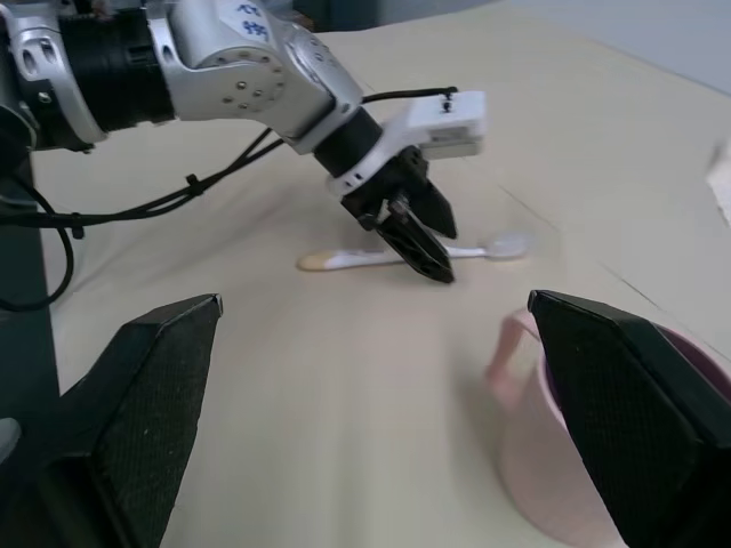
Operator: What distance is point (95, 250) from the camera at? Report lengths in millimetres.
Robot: 384 millimetres
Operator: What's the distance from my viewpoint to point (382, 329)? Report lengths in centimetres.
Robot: 33.7 centimetres
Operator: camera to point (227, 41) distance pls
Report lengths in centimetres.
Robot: 23.4 centimetres
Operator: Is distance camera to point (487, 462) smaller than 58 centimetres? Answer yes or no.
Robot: yes
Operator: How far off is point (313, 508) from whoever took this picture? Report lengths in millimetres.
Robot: 249 millimetres
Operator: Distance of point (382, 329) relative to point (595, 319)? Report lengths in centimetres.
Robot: 26.3 centimetres
